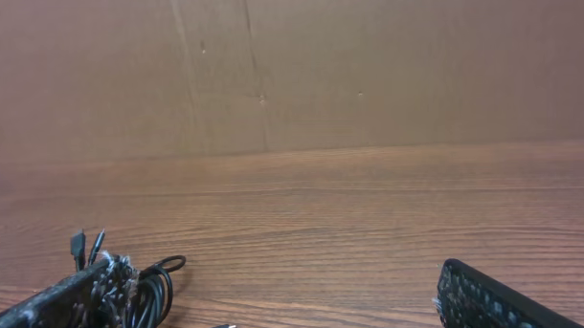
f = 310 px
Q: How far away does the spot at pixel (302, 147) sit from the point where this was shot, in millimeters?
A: 642
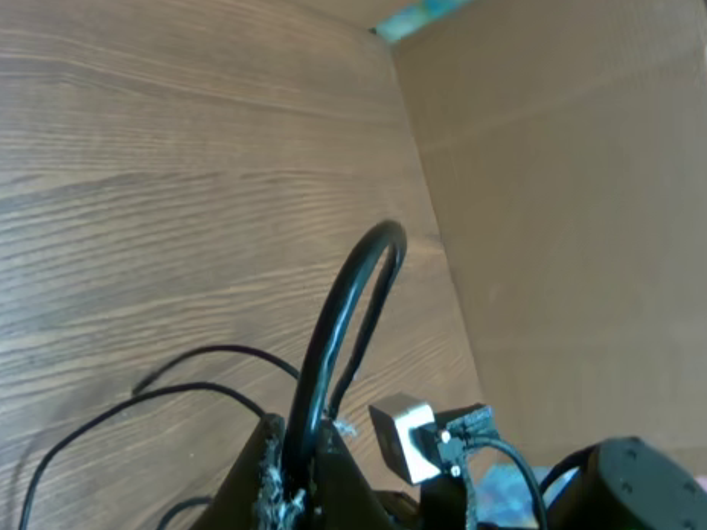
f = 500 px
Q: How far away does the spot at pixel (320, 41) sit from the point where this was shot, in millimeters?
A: 740
